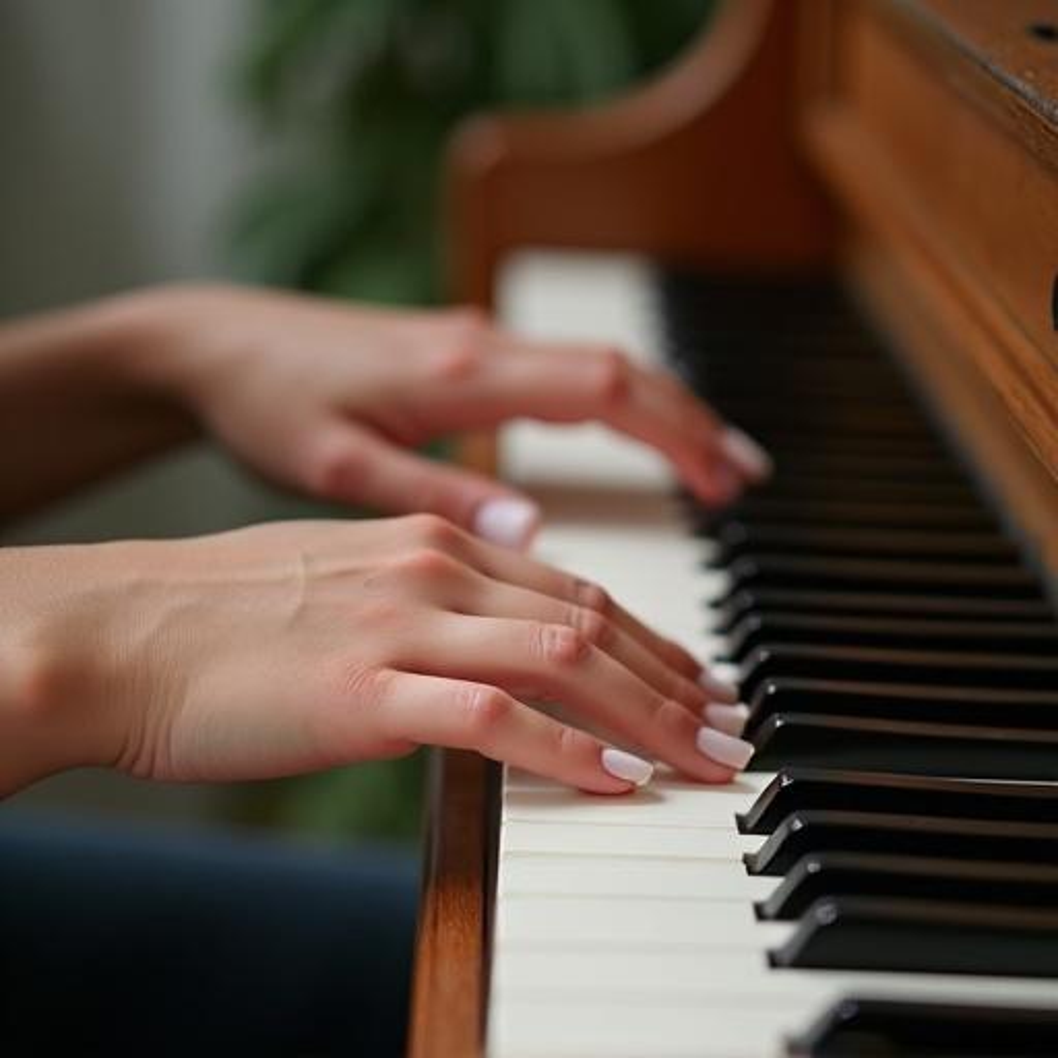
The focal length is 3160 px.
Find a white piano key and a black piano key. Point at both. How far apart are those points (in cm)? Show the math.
White piano key: pixel (633, 924), depth ≈ 61.8 cm
Black piano key: pixel (881, 575), depth ≈ 78.3 cm
Difference across the image ≈ 9.4 cm
Depth difference = 78.3 - 61.8 = 16.5 cm
Distance = √(difference across the image² + depth difference²) = √(9.4² + 16.5²) = 19.0 cm
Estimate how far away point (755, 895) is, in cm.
62.9
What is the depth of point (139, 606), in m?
0.68
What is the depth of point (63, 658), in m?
0.66
